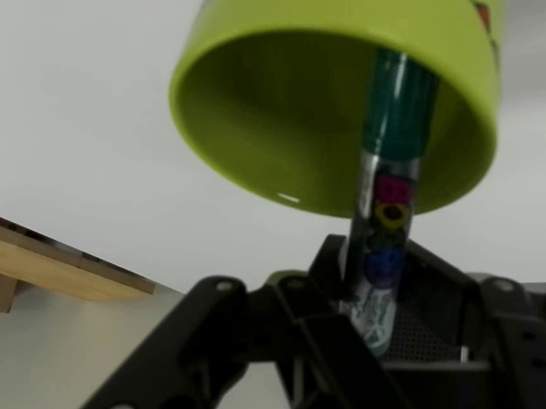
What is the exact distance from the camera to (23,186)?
0.506m

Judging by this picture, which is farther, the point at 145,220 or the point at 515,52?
the point at 145,220

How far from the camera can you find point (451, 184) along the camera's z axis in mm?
140

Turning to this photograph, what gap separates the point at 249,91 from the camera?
0.539 ft

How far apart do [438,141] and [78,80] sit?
0.792 feet

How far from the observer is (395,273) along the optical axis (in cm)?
14.3

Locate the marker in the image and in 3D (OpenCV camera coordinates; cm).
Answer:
[391, 190], at (3.5, -0.4, 13.4)

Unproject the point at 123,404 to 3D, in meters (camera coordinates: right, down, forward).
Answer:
(-0.027, 0.036, 0.084)

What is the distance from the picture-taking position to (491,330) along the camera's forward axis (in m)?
0.097

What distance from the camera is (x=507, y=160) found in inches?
10.83

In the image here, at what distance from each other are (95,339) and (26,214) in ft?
3.251

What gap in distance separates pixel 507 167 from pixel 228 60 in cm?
20.5

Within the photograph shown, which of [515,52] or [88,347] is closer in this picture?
[515,52]

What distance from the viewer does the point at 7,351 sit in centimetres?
189.2

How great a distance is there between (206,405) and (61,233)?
62.8 centimetres

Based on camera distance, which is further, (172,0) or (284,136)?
(172,0)

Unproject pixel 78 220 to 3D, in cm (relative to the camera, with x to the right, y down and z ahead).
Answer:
(-23.8, 2.0, 57.6)

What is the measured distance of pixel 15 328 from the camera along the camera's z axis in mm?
1944
